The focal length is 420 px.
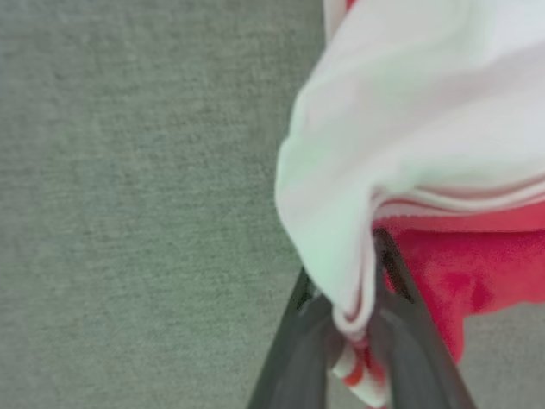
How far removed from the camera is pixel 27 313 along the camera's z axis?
4.95 inches

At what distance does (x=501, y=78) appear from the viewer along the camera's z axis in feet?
0.241

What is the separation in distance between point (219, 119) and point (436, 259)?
2.24 inches

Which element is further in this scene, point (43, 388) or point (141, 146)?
point (43, 388)

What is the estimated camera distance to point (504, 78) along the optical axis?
0.073 metres

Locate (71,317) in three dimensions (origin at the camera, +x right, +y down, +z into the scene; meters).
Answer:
(-0.052, 0.029, 0.125)

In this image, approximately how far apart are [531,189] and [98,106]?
91 mm

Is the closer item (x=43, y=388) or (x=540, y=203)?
(x=540, y=203)

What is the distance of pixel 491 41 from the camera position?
69mm

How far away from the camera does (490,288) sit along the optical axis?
0.307 ft

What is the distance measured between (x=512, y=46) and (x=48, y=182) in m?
0.101

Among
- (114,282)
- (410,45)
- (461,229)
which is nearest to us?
(410,45)

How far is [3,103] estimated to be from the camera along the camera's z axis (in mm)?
96

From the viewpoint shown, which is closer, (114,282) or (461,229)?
(461,229)

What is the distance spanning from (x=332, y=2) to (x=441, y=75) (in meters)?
0.024

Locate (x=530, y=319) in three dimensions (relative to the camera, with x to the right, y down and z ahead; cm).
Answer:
(7.3, 3.3, 11.1)

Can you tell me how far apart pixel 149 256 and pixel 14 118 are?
41 millimetres

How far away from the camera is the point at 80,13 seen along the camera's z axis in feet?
0.280

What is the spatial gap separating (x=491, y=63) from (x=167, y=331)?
105 millimetres

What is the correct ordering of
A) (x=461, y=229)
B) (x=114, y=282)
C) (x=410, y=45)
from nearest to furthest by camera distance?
(x=410, y=45) → (x=461, y=229) → (x=114, y=282)

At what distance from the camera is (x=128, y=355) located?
0.131 meters

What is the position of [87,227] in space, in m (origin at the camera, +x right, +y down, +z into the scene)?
(-0.042, 0.005, 0.109)

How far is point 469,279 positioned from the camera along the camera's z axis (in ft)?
0.303
